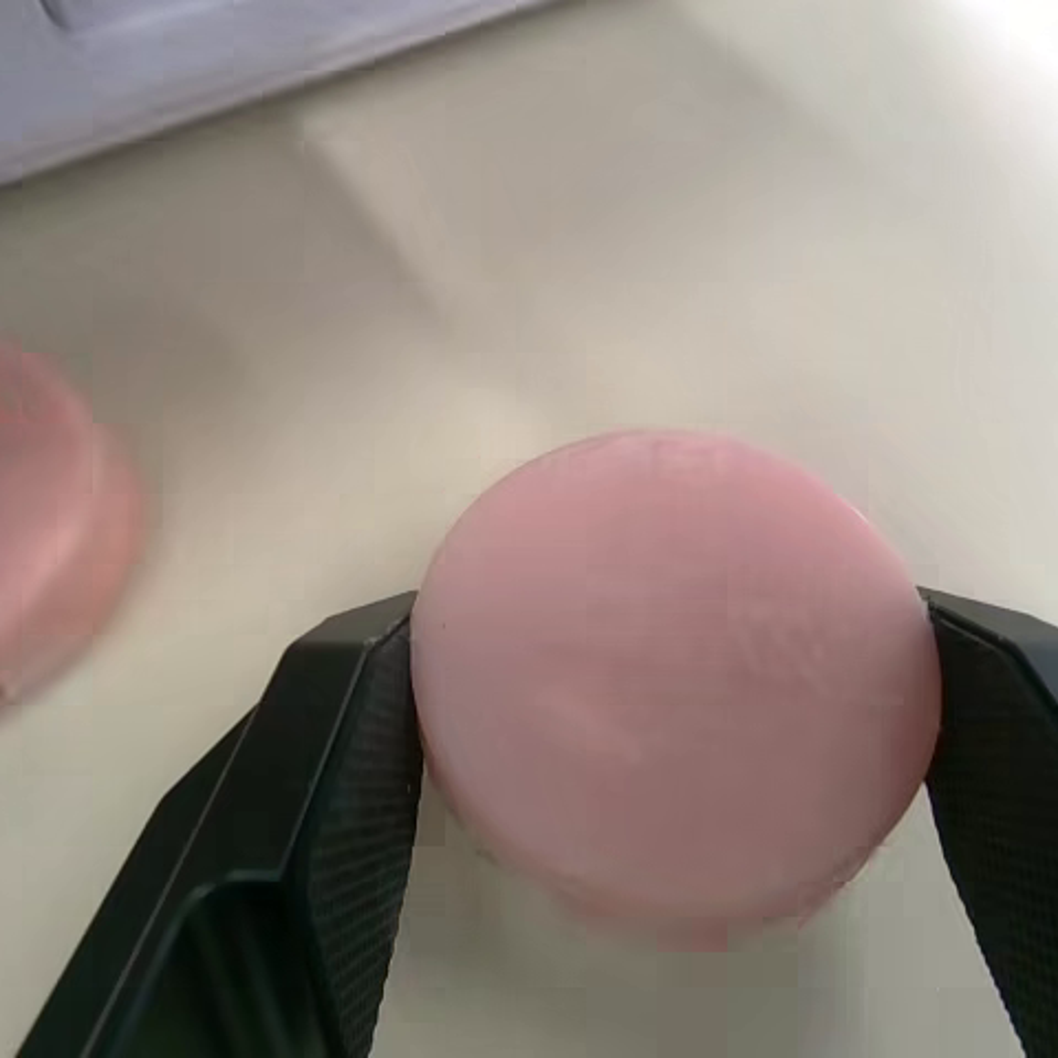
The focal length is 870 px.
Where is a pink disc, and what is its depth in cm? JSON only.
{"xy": [677, 660], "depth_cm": 7.9}
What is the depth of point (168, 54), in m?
0.141
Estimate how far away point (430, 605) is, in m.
0.082
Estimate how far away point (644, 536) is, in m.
0.084
